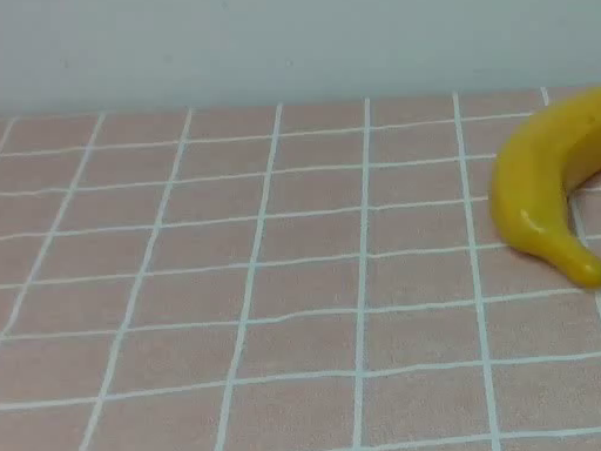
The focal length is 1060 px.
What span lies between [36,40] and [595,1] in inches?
10.96

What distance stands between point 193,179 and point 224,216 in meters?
0.039

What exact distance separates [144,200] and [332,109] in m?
0.110

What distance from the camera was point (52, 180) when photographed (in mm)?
520

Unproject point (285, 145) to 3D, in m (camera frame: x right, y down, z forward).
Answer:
(-0.007, -0.038, 0.520)

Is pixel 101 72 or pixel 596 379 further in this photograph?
pixel 101 72

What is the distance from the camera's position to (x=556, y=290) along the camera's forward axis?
0.393 m

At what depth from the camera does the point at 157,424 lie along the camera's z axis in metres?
0.364

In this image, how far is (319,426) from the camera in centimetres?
35.1

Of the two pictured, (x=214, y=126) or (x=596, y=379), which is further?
(x=214, y=126)

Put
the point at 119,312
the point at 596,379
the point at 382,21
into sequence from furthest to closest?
1. the point at 382,21
2. the point at 119,312
3. the point at 596,379

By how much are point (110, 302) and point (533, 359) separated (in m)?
0.169

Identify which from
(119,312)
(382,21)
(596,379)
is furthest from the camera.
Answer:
(382,21)

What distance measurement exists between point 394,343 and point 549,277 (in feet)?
0.226

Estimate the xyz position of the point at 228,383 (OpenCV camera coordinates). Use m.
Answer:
(-0.025, 0.056, 0.377)

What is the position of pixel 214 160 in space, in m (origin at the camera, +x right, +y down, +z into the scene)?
(-0.040, -0.030, 0.515)

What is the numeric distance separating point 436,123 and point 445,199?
0.070m

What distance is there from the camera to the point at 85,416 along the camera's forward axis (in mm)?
374

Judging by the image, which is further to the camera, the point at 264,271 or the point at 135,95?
the point at 135,95

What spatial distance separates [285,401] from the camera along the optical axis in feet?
1.197

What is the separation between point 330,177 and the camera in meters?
0.488

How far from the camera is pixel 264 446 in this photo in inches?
13.68

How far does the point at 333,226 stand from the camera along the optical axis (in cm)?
45.4
